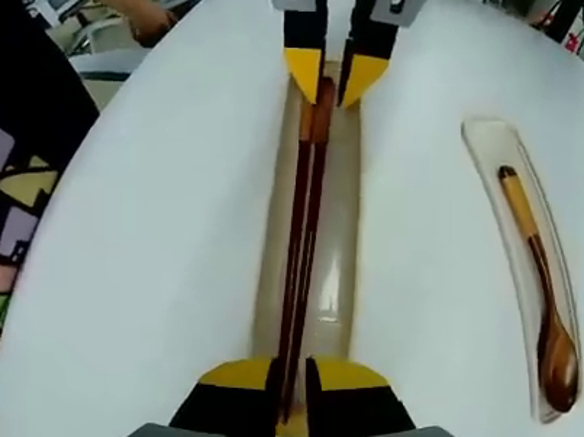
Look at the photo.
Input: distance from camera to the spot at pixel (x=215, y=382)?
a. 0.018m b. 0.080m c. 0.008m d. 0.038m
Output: b
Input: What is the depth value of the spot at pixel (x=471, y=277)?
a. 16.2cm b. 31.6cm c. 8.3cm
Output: a
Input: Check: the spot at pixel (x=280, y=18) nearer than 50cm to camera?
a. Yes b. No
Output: a
